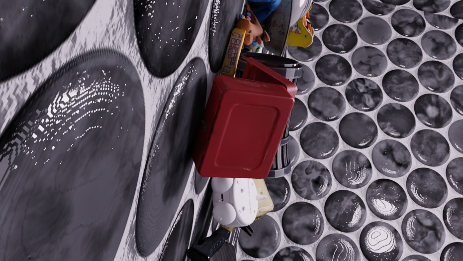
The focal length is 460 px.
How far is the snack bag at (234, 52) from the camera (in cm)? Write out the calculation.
Opposite edges: (240, 29), (226, 75)
True size ≈ 8.7 cm
Size in the image = sqrt((240 - 226)^2 + (75 - 29)^2) = 48 px
Distance from the camera = focal length * true size / size in the image = 460 * 8.7 / 48 = 83.4 cm
